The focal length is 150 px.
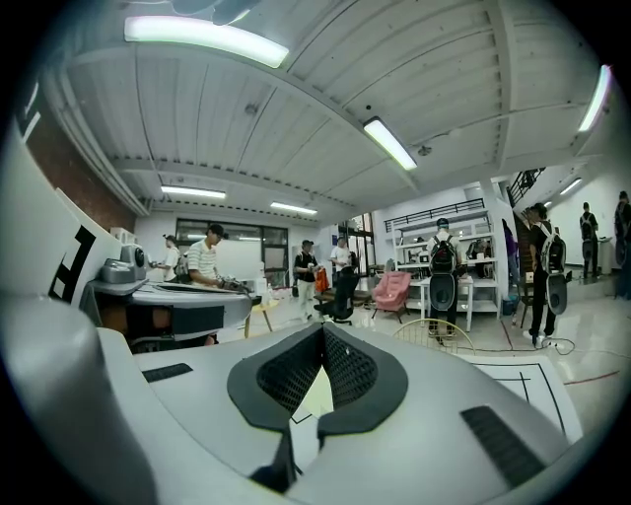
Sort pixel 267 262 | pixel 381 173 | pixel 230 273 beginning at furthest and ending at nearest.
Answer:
pixel 267 262
pixel 230 273
pixel 381 173

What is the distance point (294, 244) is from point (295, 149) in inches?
130.14

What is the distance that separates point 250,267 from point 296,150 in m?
3.45

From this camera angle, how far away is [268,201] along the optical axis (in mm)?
3483

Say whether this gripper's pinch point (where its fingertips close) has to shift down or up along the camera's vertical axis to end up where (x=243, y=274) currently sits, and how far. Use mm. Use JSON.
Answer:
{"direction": "down", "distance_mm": 520}

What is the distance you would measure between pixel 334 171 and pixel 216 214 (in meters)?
3.36

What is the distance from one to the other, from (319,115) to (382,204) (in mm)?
2764

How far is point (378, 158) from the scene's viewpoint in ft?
6.80

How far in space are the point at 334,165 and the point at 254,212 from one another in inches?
112.07

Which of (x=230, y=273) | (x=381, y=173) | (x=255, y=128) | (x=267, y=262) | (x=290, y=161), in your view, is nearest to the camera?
(x=255, y=128)

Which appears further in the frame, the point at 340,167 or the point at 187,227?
the point at 187,227

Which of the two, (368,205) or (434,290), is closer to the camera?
(434,290)

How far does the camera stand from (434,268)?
1563mm

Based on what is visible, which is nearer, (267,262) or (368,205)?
(368,205)

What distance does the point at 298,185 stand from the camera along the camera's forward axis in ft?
9.32

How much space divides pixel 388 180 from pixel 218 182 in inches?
132.41

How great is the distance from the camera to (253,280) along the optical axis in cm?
406.6

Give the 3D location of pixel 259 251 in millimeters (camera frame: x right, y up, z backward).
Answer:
(-2031, 115, -4340)

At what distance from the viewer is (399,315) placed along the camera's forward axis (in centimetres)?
258.0

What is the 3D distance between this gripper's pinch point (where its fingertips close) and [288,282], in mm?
4975

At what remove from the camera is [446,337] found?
149.1cm

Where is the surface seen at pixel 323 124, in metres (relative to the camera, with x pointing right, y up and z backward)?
(-0.030, 1.539, -1.444)

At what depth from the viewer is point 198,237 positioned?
3.27 meters

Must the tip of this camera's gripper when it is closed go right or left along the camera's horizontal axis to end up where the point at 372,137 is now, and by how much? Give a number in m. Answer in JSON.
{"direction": "right", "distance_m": 0.566}

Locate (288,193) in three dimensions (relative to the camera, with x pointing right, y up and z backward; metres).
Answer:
(-0.750, 1.206, -2.787)

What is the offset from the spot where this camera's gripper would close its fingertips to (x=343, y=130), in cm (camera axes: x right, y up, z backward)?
(22.0, 159.4, -143.3)

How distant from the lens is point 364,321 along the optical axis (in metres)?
2.56
